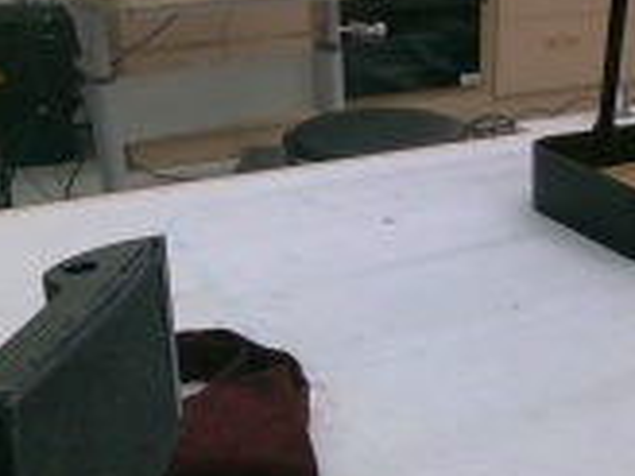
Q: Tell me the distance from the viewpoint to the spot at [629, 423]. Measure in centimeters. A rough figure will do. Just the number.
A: 22
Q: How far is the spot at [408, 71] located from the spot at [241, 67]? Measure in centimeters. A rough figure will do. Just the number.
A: 106
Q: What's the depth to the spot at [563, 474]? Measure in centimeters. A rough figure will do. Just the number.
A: 21
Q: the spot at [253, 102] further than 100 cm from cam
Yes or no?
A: yes
